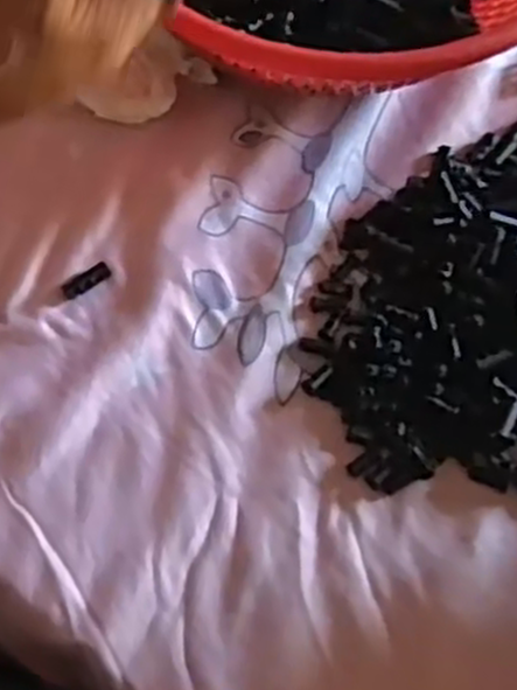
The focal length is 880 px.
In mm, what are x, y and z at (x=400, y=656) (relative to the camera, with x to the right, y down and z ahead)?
(57, 127, 395)

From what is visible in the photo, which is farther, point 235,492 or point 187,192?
point 187,192

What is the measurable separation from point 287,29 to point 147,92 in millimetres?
83

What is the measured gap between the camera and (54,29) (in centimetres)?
29.4

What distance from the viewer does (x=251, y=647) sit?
0.387 metres

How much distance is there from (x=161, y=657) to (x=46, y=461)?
9.6cm

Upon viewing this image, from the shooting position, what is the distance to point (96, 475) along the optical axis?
405 mm

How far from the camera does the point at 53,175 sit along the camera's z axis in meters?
0.452

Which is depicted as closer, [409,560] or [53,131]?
[409,560]

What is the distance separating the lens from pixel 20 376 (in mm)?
416

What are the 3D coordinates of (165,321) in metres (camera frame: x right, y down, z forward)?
(-0.046, -0.012, 0.431)

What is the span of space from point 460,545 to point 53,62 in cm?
26.7

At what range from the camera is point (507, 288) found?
1.417 ft

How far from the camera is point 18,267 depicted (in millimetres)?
433

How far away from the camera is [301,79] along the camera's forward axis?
0.420 meters

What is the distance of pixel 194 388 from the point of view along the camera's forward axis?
0.425 m

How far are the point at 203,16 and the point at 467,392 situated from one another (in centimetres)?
21.1

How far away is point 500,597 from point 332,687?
0.081 meters

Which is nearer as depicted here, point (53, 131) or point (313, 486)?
point (313, 486)

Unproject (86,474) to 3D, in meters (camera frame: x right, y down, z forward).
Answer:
(-0.079, 0.059, 0.405)

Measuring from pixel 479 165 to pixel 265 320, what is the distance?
0.457ft
